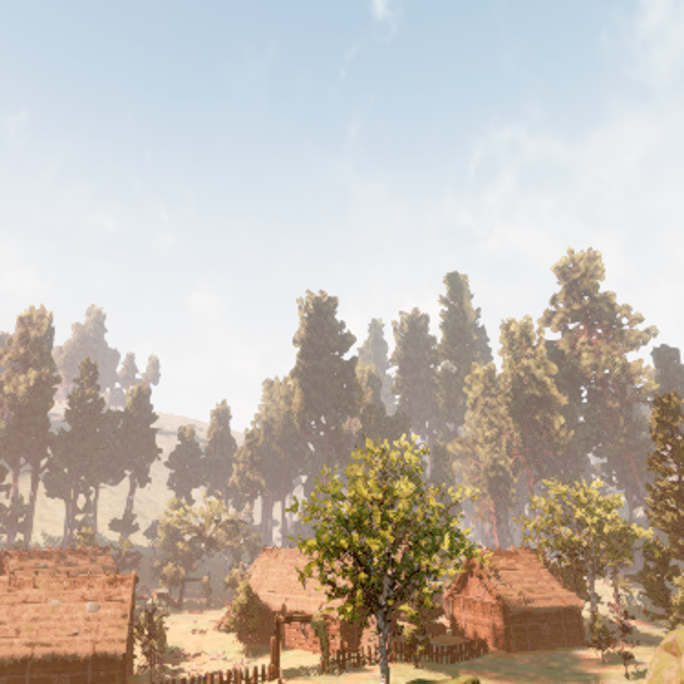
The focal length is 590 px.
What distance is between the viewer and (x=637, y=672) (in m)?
46.2

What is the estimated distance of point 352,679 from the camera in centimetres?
3895

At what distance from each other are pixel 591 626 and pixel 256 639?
93.7ft

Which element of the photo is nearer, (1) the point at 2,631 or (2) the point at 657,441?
(1) the point at 2,631

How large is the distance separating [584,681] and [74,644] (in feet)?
115

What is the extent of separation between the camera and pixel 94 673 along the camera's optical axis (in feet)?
128

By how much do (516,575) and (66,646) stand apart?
39208 millimetres

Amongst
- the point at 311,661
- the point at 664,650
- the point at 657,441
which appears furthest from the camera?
the point at 657,441

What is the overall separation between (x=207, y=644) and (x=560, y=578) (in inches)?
1341

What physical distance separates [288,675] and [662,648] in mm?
22451

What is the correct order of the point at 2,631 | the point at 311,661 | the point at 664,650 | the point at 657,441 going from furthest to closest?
the point at 657,441 > the point at 311,661 > the point at 2,631 > the point at 664,650

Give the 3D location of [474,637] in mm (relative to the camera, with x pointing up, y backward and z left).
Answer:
(-27168, -57172, -11640)

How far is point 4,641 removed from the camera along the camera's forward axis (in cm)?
3816

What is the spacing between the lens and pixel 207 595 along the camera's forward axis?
75.8 m

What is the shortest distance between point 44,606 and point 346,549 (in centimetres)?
2861

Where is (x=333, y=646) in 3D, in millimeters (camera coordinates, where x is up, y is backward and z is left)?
(-25506, -50600, 1181)

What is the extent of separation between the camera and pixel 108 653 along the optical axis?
3933cm

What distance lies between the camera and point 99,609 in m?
41.8

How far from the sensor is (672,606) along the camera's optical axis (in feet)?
170

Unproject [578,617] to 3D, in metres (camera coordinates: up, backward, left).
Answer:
(-24.60, -56.67, -20.65)

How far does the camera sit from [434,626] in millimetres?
56321
